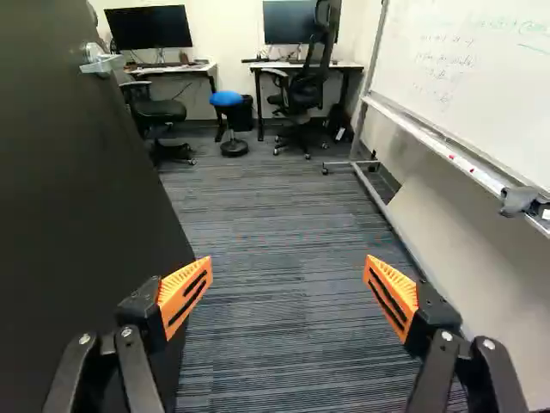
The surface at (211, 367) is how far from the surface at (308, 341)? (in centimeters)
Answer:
42.8 centimeters
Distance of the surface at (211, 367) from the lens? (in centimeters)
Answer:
84.5 centimeters
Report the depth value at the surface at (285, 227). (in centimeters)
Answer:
145.4 centimeters
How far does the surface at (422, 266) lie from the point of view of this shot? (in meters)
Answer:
1.128 meters
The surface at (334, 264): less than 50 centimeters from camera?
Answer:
no
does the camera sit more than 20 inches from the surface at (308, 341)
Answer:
yes
